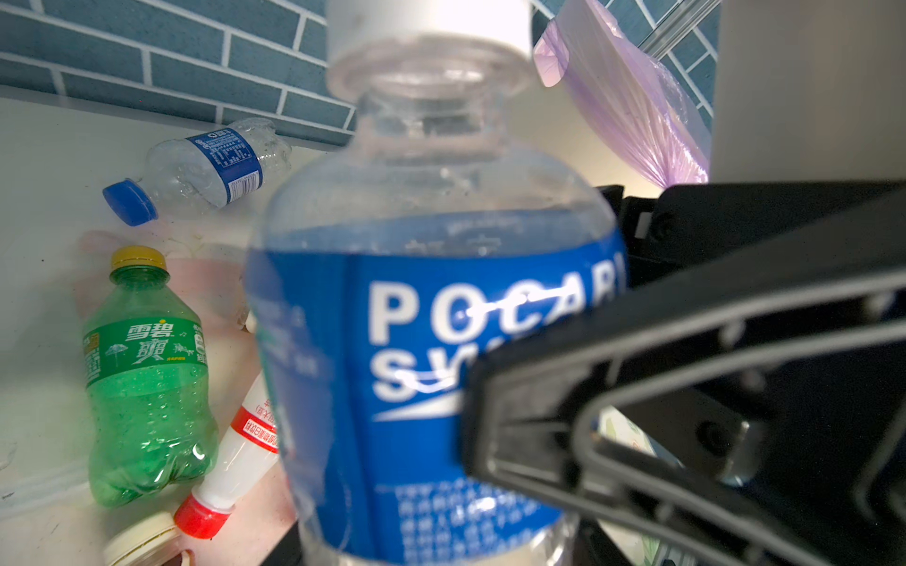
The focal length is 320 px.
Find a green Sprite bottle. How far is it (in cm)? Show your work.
Location: (146, 387)
Opposite edges: (144, 247), (154, 493)
Size in the image = √((154 − 144)² + (493 − 247)²) = 246 px
Real size ≈ 16.0 cm
Distance = focal length × real size ÷ size in the image = 320 × 16.0 ÷ 246 = 20.8 cm
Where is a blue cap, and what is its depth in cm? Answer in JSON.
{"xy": [130, 203], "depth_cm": 25.1}
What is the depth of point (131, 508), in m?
0.211
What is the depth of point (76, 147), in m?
0.275
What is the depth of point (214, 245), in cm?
31.0
